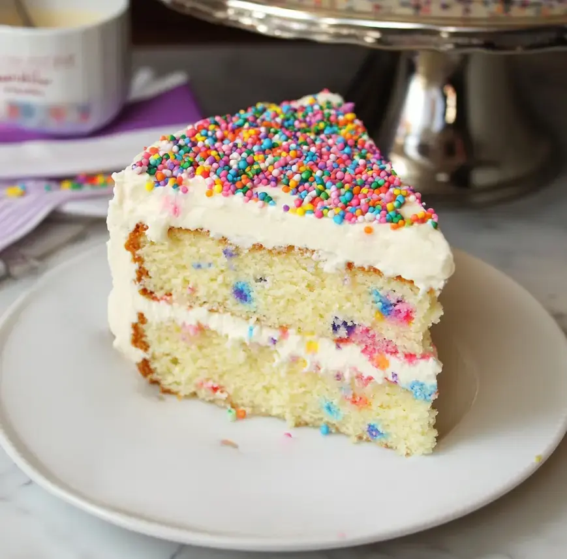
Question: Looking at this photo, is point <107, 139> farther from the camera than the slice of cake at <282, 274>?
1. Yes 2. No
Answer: 1. Yes

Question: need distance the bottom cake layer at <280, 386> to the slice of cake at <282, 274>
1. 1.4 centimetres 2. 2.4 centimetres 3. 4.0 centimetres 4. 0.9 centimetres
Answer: 3. 4.0 centimetres

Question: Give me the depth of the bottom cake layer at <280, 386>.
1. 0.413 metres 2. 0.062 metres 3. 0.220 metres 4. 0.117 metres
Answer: 1. 0.413 metres

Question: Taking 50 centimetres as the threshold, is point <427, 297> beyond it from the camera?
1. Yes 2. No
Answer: 2. No

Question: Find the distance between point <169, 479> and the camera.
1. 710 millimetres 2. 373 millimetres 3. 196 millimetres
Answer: 2. 373 millimetres

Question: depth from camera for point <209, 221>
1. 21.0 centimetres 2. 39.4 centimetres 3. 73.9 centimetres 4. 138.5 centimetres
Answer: 2. 39.4 centimetres

